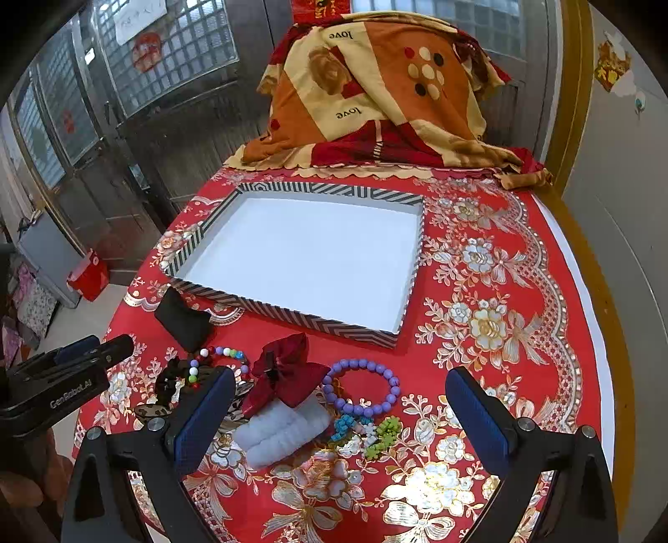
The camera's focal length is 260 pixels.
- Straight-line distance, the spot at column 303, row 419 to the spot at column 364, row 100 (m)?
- It comes to 0.624 m.
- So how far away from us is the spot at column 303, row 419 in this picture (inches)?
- Maybe 7.6 in.
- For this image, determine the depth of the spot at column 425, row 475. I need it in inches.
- That's 7.1 in.
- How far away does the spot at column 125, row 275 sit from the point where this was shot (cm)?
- I'd estimate 163.4 cm.
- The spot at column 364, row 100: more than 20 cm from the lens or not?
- yes
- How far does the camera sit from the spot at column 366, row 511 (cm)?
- It's 16.8 cm away.
